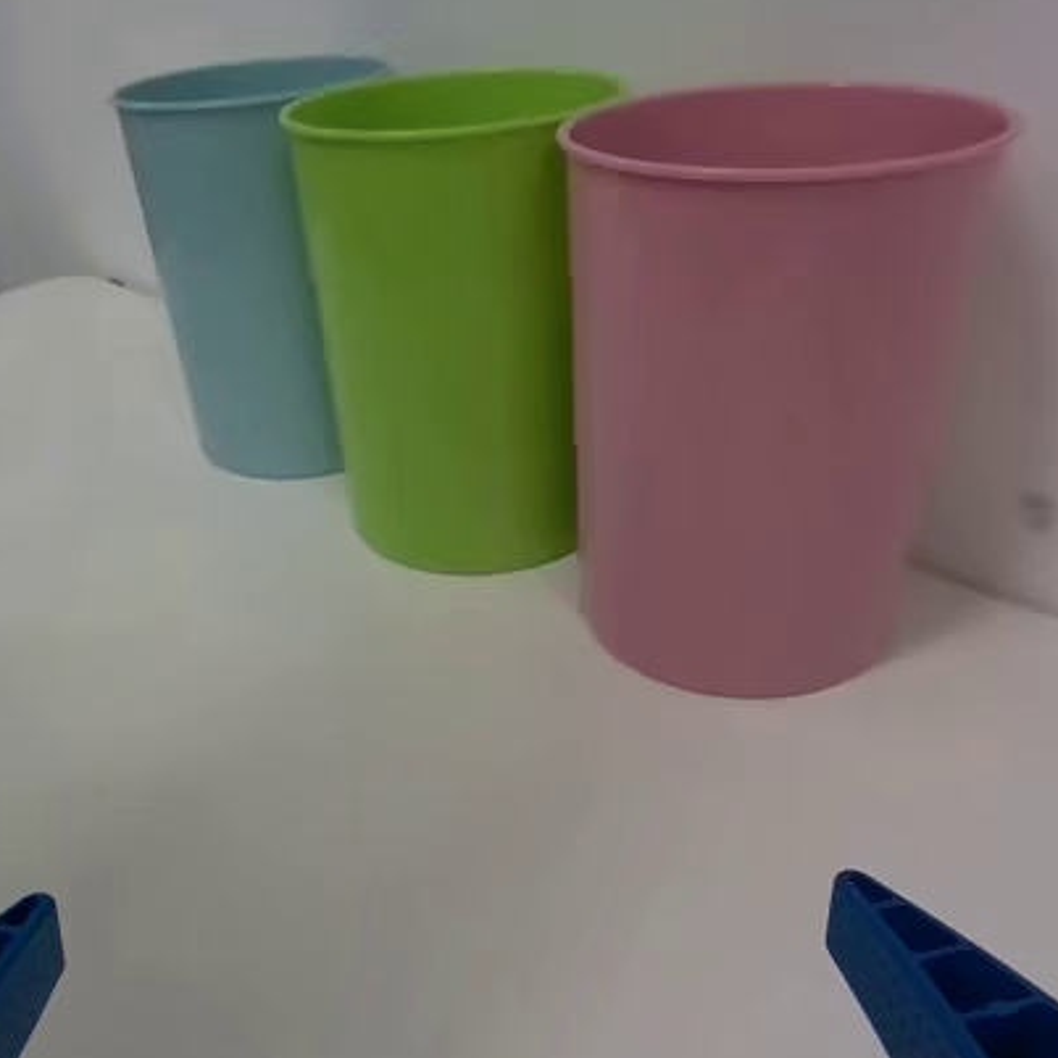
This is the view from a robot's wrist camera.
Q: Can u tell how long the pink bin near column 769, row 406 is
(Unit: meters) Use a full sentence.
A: The true length of the pink bin near column 769, row 406, not its pixel size, is 0.264 m.
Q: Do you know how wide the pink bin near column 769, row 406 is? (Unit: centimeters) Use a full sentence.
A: The real width of the pink bin near column 769, row 406 is roughly 14.9 cm.
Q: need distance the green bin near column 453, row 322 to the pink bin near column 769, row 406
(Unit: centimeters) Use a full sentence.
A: Measured point to point, the green bin near column 453, row 322 and the pink bin near column 769, row 406 are 15.9 cm apart.
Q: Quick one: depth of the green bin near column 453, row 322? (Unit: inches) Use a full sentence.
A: From the viewpoint of this photo, the green bin near column 453, row 322 is 18.6 in away.
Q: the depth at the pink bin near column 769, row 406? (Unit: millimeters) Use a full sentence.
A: Measured from the camera, the pink bin near column 769, row 406 is 377 mm away.
